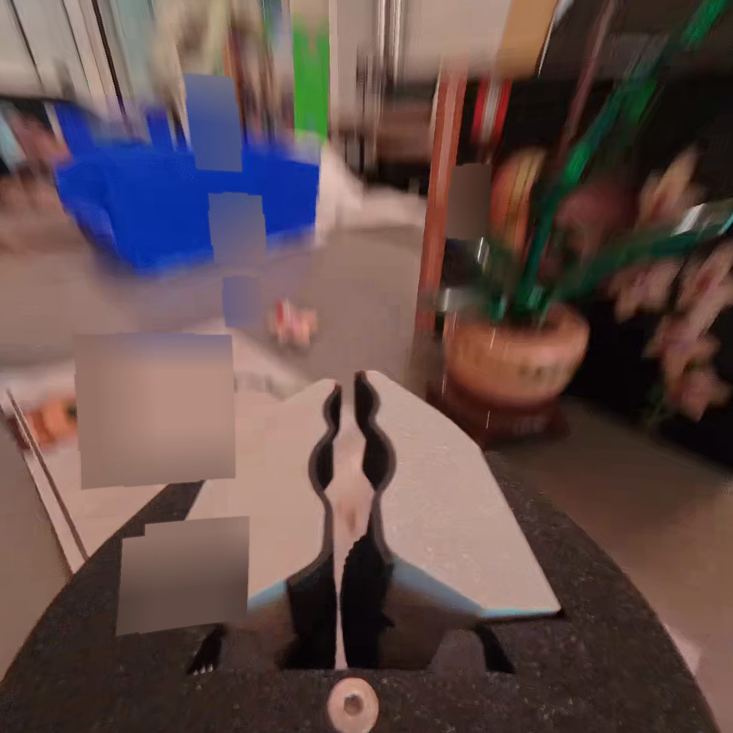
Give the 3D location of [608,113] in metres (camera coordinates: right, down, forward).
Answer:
(0.105, -0.107, 0.202)

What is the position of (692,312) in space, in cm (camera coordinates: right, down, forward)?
(18.0, -2.7, 24.4)

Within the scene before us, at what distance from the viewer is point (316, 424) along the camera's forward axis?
101 mm

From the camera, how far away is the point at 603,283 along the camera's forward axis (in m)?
0.275

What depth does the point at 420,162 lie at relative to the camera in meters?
2.305

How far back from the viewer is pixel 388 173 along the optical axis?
2.633 meters

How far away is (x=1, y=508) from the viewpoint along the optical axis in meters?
0.211

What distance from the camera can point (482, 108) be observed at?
0.998ft

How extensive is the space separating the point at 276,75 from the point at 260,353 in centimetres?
82.1

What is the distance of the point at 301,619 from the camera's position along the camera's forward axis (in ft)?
0.219

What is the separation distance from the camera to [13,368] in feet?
1.074

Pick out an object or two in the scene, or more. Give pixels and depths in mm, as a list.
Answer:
- booklet (38, 462): 240 mm

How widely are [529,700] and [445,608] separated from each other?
0.017m
